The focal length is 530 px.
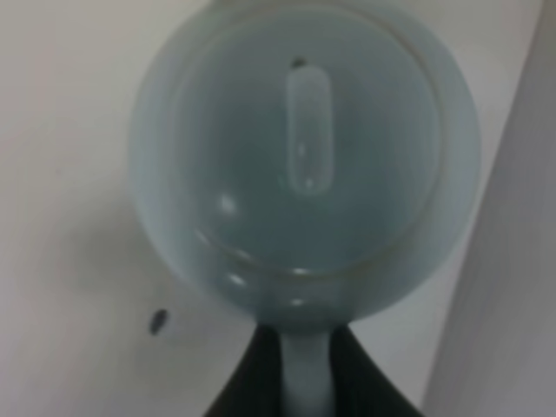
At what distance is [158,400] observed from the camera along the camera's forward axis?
0.810 ft

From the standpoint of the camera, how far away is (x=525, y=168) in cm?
30.9

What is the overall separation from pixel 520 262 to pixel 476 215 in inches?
2.00

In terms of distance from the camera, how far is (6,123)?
0.523ft

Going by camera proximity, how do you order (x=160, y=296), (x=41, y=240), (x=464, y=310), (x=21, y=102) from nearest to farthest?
(x=21, y=102) < (x=41, y=240) < (x=160, y=296) < (x=464, y=310)

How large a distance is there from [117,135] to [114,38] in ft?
0.104

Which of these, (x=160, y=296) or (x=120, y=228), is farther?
(x=160, y=296)

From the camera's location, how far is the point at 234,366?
0.263 meters

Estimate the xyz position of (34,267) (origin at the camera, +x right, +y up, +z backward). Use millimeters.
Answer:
(-85, -20, -185)

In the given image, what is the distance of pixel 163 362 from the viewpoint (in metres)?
0.237

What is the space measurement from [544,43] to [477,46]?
5.3cm

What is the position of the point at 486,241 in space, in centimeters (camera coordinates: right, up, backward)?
(12.8, -1.9, -33.1)

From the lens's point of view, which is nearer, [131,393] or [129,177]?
[129,177]

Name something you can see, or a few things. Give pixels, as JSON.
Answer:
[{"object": "blue porcelain teapot", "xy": [304, 148]}]

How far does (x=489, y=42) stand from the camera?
0.250 metres

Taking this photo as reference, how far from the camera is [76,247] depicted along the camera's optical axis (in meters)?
0.190

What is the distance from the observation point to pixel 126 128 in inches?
7.04
